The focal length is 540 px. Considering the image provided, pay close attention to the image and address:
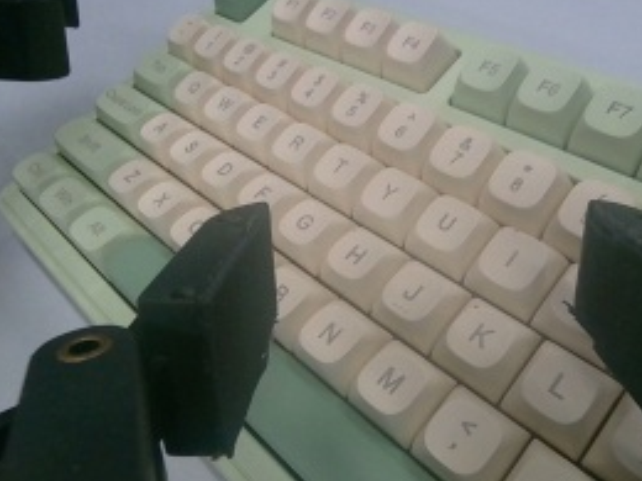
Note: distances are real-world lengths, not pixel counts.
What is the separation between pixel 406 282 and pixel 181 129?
102 millimetres

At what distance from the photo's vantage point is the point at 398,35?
0.164 meters

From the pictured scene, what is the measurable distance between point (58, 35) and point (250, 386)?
137 mm

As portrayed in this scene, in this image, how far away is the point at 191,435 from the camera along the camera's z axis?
75 millimetres

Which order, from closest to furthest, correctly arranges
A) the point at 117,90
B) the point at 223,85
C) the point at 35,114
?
the point at 223,85 → the point at 117,90 → the point at 35,114

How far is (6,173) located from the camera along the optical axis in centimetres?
25.5

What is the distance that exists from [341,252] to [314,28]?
0.297 feet

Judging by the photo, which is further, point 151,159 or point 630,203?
point 151,159

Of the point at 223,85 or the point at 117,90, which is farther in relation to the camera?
the point at 117,90

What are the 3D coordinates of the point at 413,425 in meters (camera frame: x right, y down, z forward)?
(0.018, 0.037, 0.105)

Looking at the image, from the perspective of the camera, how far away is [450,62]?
6.31 inches

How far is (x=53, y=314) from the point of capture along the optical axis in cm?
19.5

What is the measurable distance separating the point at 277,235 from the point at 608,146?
8.6cm

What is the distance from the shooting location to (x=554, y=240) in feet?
0.381

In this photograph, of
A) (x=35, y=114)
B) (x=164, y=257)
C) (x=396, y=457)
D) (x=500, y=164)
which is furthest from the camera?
(x=35, y=114)

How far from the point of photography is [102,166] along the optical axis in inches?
7.34

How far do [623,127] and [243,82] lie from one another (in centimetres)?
12.3

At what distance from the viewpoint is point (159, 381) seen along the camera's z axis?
7.3cm

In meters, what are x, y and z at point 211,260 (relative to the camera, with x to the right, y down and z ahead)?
(-0.015, 0.003, 0.080)

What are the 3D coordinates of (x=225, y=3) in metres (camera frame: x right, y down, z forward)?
(-0.036, -0.093, 0.217)

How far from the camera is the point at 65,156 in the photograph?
0.206 m

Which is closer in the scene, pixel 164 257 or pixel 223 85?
pixel 164 257

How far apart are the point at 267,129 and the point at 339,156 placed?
3.0 centimetres
